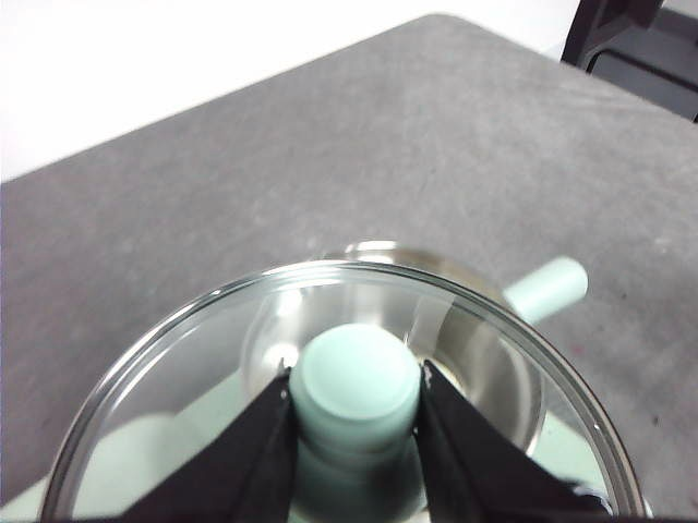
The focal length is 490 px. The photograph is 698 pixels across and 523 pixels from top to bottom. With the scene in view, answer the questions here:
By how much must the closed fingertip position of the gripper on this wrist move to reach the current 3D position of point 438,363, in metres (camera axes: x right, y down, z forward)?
(0.031, 0.011, 0.052)

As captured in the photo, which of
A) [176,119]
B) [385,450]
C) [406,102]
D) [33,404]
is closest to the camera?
[385,450]

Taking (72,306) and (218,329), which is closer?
(218,329)

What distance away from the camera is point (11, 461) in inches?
13.44

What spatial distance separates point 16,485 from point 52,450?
1.14 inches

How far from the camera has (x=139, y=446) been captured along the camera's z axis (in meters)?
0.15

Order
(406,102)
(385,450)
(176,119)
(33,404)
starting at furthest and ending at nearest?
(406,102), (176,119), (33,404), (385,450)

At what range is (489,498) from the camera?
0.07 meters

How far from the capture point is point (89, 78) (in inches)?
21.01

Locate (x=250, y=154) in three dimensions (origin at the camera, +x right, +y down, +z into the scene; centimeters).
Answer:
(-12.8, -12.9, 59.2)

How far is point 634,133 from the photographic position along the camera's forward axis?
0.68m

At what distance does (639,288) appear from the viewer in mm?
494

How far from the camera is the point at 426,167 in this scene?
0.60 m

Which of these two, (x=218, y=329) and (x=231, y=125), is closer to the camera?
(x=218, y=329)

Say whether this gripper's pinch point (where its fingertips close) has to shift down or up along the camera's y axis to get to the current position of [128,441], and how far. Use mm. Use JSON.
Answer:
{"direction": "down", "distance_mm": 28}

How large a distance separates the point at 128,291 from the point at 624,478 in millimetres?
416

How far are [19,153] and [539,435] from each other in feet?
1.89

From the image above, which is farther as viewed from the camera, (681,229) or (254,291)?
(681,229)

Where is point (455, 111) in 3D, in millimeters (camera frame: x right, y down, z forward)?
(136, -209, 687)

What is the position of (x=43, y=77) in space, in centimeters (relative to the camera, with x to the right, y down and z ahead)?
(-31.5, -18.5, 49.9)

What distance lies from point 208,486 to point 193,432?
10.0 cm

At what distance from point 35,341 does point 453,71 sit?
64.8cm

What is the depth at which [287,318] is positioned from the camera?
0.18 metres

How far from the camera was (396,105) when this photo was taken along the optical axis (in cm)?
68.7

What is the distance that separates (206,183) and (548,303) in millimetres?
384

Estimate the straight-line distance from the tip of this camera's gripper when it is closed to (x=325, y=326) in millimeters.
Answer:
52

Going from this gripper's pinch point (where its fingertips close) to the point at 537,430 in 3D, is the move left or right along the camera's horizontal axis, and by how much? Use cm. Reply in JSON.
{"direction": "right", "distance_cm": 6.1}
